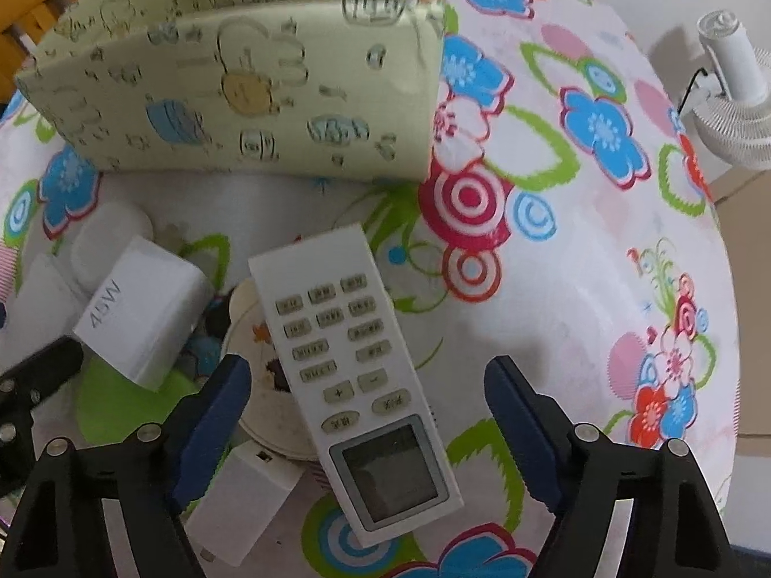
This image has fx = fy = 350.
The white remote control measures 1.6 inches across.
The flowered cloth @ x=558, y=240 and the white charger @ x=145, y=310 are 7.8 inches apart.
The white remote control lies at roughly 4.6 inches from the camera.
